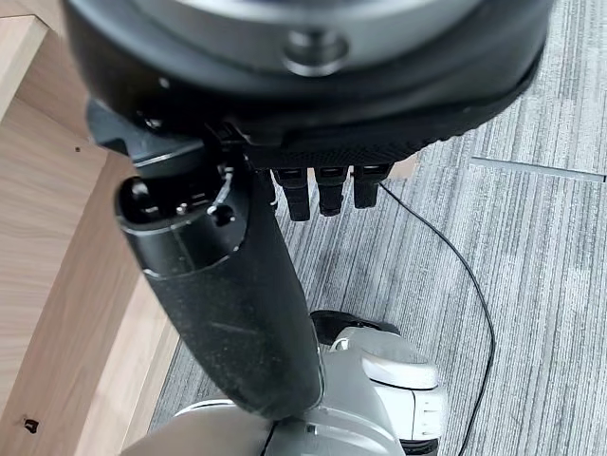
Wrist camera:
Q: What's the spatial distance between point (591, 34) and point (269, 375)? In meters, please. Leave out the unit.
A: 0.948
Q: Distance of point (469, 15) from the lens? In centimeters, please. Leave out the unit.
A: 4.4
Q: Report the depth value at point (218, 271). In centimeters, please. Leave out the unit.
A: 7.3
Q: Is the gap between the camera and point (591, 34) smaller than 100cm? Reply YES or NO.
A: YES.
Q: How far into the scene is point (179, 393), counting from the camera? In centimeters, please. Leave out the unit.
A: 65.1
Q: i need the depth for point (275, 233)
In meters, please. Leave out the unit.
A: 0.086
